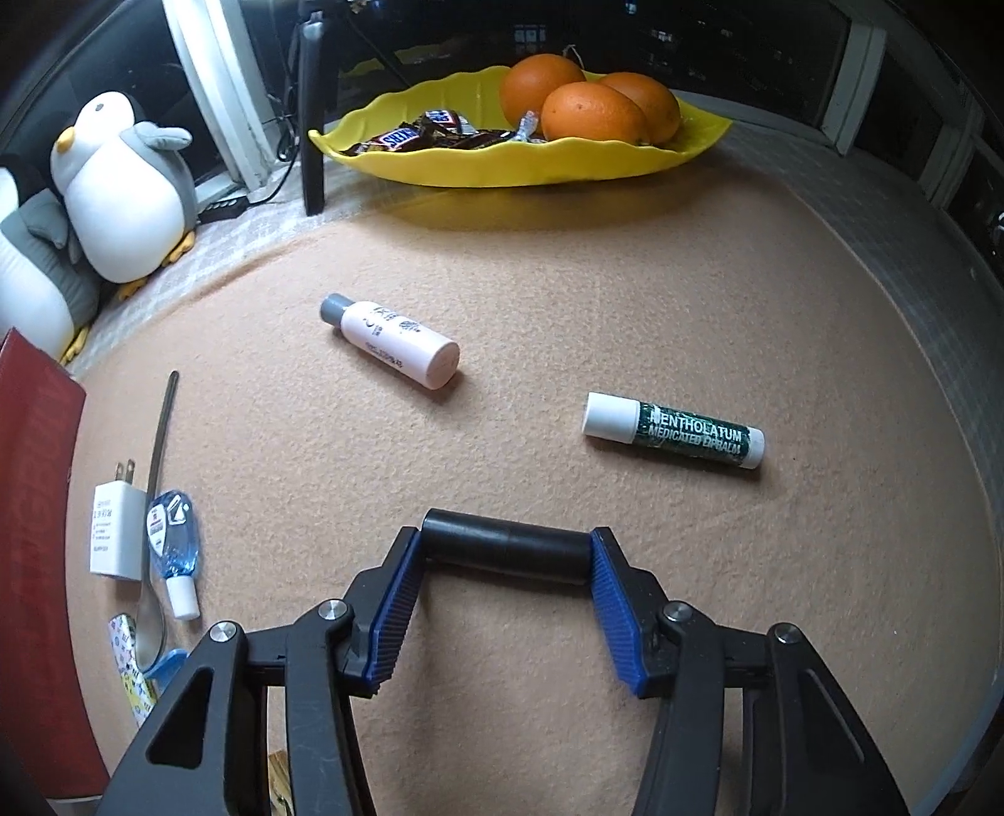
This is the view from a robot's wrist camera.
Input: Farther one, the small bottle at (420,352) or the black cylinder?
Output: small bottle
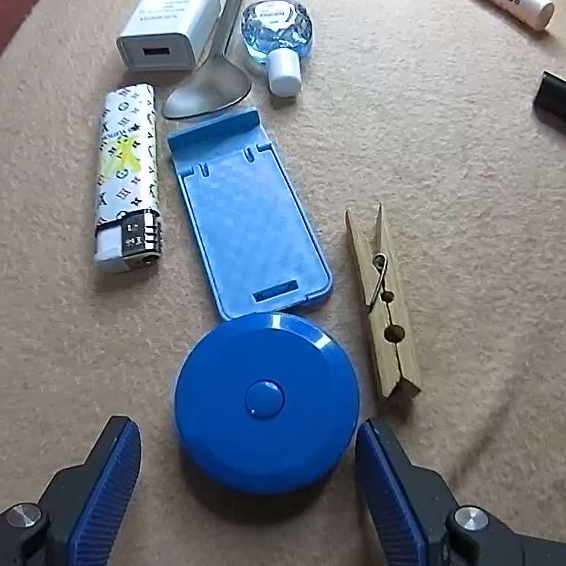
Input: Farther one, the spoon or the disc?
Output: spoon
